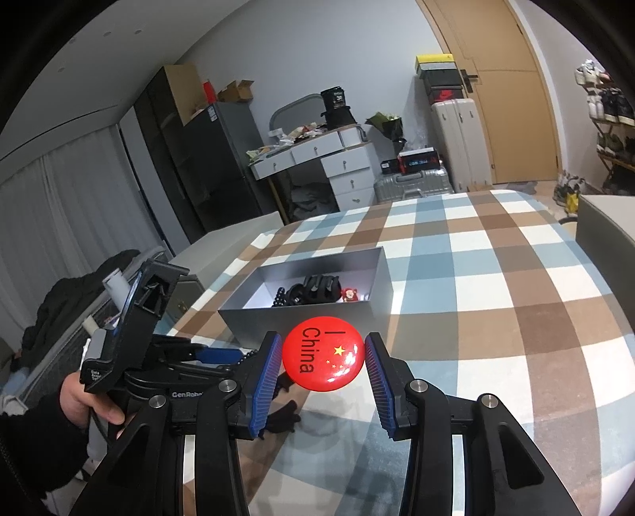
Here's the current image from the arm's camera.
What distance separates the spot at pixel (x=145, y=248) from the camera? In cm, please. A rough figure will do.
It's 282 cm away.

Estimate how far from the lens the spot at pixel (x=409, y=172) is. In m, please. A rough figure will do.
The depth is 1.29 m.

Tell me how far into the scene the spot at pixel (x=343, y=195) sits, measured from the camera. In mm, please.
It's 1777 mm away.

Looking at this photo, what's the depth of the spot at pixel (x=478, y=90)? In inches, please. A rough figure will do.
I'd estimate 49 in.

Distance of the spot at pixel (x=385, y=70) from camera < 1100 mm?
no

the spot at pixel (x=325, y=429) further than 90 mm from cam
yes

